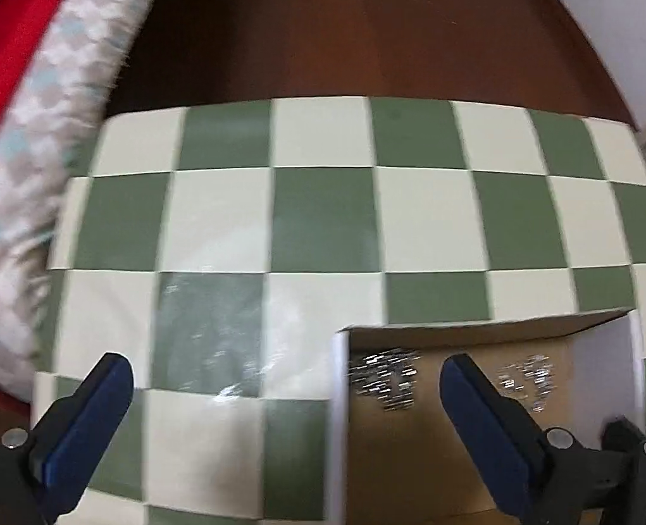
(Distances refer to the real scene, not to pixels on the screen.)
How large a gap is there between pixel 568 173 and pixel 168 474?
1.201ft

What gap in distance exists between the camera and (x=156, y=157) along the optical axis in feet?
0.871

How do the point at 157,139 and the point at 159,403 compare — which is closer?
the point at 159,403

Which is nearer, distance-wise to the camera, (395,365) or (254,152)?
(395,365)

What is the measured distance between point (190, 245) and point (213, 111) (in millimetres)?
114

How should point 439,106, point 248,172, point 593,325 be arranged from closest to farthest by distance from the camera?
point 593,325
point 248,172
point 439,106

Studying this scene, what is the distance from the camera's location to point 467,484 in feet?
0.654

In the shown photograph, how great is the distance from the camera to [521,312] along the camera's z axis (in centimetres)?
23.5

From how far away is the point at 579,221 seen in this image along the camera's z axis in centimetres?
25.7

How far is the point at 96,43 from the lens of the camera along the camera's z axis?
326 millimetres

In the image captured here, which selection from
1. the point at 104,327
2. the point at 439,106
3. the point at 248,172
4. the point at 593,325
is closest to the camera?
the point at 593,325

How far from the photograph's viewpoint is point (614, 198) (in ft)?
0.873

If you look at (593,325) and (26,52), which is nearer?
(593,325)

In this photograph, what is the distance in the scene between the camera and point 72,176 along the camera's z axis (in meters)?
0.260

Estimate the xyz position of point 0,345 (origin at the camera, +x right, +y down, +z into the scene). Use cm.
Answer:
(-24.8, 7.0, 22.0)

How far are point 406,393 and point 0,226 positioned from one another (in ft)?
1.072

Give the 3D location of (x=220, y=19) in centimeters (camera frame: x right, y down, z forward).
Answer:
(-27.4, -68.1, 90.7)

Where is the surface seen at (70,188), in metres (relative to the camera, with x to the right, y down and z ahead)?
(-0.199, -0.057, 0.256)

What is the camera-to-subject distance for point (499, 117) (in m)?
0.285

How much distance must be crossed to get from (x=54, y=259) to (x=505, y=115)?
378 mm

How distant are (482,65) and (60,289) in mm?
1041

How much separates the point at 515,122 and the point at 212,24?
0.942 m

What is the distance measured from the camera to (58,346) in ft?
0.713
